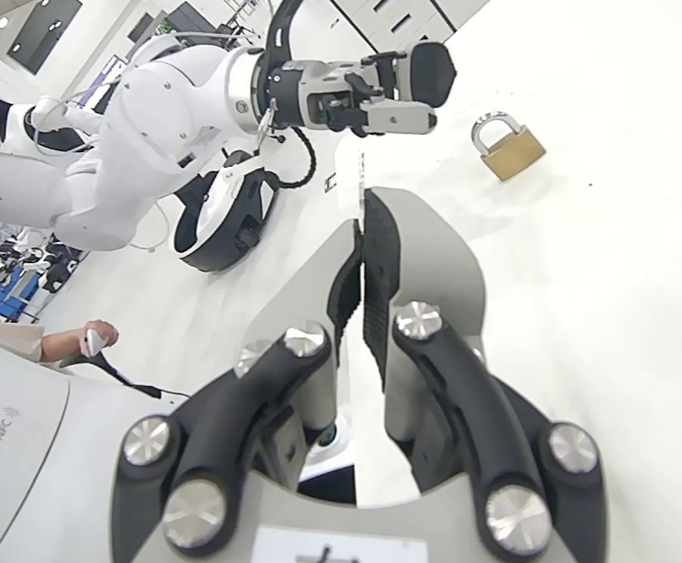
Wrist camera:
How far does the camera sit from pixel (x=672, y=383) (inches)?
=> About 8.6 inches.
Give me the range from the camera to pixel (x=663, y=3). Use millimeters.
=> About 325 millimeters.
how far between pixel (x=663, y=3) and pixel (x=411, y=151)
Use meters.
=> About 0.272 meters.
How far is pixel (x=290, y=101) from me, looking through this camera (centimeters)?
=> About 34.4 centimeters.
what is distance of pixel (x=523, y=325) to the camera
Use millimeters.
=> About 297 millimeters.
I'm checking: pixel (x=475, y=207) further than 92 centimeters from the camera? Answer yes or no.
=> No.
